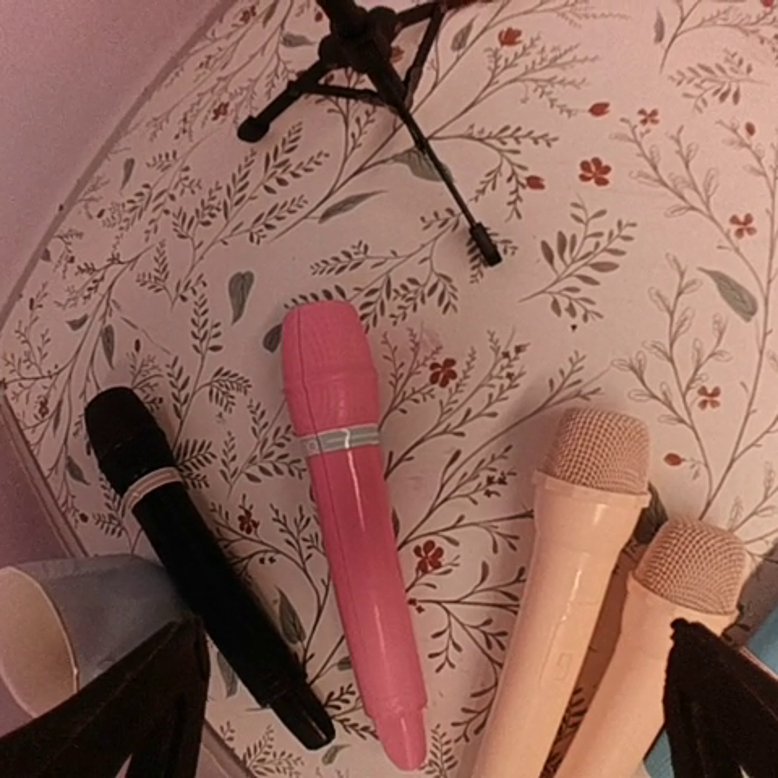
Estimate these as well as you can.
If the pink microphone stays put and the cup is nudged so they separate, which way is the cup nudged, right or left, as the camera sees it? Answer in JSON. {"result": "left"}
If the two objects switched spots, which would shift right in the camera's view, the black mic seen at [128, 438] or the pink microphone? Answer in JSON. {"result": "the black mic"}
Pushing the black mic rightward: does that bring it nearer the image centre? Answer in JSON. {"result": "yes"}
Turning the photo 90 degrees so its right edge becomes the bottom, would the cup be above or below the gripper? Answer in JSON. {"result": "above"}
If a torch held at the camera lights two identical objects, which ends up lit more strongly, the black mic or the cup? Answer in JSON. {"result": "the cup"}
